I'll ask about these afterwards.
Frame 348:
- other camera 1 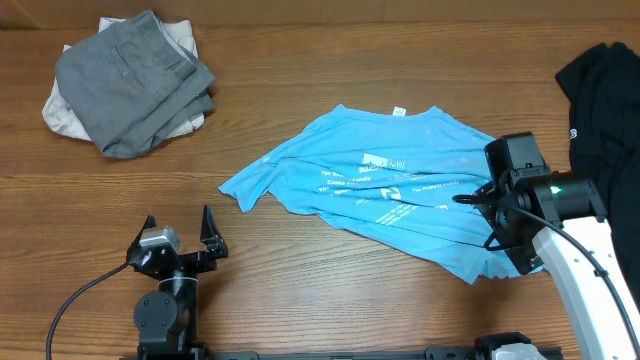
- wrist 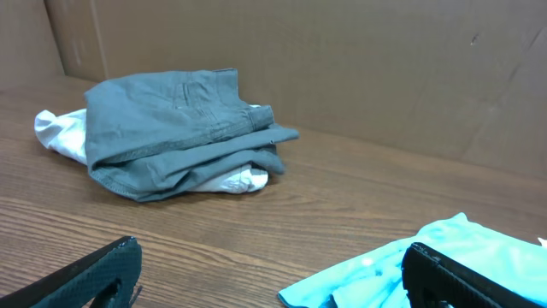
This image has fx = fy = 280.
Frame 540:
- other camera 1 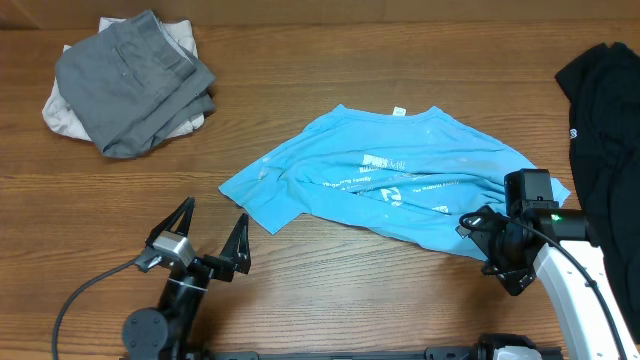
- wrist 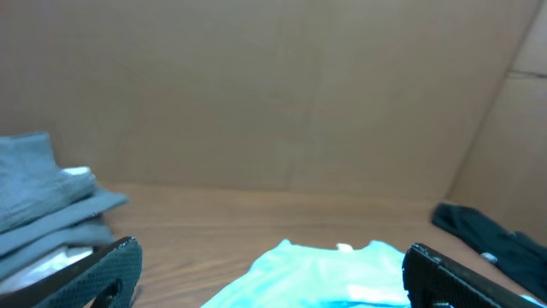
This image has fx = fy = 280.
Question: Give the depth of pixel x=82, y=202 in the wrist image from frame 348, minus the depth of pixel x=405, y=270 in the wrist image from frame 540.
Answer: 22.4 centimeters

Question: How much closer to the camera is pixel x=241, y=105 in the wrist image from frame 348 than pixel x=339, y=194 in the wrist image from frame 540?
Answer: 33.0 centimeters

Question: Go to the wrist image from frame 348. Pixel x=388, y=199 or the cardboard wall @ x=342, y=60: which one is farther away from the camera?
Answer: the cardboard wall @ x=342, y=60

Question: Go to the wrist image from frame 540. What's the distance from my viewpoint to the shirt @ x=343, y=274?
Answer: 47.0 centimeters

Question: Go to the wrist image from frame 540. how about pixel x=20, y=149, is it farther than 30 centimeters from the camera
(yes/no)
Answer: yes

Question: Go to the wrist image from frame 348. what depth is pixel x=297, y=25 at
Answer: 51.1 centimeters

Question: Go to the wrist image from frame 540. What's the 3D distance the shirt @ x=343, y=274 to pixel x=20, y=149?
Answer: 55.5 centimeters

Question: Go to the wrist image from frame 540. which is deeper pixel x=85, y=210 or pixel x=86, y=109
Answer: pixel x=86, y=109

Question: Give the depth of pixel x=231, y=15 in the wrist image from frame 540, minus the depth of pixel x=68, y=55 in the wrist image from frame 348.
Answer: -8.8 centimeters

